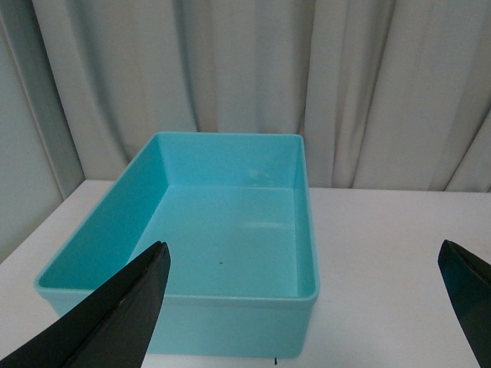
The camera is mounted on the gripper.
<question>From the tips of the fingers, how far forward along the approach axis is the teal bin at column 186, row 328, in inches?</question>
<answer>4.3 in.</answer>
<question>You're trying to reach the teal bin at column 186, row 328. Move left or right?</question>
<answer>Left.</answer>
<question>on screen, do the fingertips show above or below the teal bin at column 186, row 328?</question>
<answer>Above.</answer>
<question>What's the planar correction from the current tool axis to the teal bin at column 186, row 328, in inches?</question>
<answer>Left by 3.2 in / down by 7.7 in.</answer>
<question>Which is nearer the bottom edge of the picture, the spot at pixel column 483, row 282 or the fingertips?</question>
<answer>The spot at pixel column 483, row 282.</answer>
